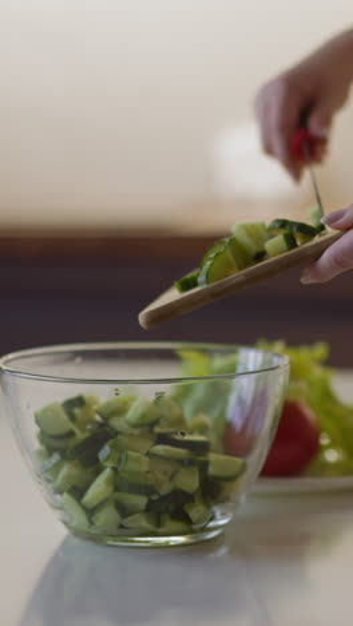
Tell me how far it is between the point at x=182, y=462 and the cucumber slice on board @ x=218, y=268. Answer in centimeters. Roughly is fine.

14 cm

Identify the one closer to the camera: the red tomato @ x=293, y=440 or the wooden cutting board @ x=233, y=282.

The wooden cutting board

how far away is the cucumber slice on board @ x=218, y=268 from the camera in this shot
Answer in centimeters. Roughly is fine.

99 cm

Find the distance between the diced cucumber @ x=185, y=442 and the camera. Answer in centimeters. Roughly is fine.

98 cm

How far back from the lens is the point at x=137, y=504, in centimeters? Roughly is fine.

96 cm

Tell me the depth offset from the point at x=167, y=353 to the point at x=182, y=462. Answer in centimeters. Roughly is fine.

-22 cm

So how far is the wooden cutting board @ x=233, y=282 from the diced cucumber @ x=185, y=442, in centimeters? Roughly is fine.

12 cm

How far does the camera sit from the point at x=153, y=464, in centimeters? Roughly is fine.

96 cm

